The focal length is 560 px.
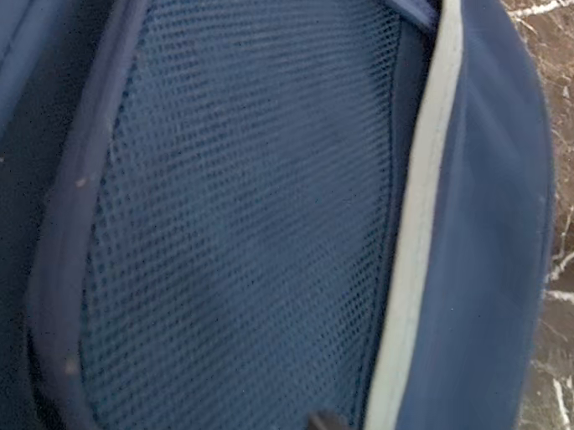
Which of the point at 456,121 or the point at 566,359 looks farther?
the point at 566,359

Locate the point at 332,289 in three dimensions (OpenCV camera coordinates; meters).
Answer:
(0.009, 0.016, 0.150)

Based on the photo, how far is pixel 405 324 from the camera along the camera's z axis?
16.8cm

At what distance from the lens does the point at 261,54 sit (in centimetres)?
14.0

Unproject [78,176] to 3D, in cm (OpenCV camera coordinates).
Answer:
(-3.8, -0.6, 9.8)

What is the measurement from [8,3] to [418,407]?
0.459ft

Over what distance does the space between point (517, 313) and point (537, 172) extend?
0.05m

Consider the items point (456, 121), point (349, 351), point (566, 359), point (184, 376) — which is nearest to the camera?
point (184, 376)

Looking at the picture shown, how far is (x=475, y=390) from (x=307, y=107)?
0.310 feet

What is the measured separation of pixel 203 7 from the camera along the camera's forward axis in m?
0.13

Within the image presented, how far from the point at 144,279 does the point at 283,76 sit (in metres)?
0.07

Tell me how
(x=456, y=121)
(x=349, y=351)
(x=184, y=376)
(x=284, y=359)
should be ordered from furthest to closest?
(x=456, y=121), (x=349, y=351), (x=284, y=359), (x=184, y=376)

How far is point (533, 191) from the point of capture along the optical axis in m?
0.23

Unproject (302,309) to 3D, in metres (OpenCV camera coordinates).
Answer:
(0.002, 0.020, 0.140)

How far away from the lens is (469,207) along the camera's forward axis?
0.659ft

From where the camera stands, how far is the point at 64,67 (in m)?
0.11

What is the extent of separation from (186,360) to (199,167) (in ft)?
0.12

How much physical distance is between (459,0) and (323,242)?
0.11 m

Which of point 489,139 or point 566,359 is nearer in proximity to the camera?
point 489,139

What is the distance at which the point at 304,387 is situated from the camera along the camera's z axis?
0.14 metres

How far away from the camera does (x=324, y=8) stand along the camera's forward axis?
0.16 m

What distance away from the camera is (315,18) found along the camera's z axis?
0.16 m

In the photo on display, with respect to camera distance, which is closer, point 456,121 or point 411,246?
point 411,246
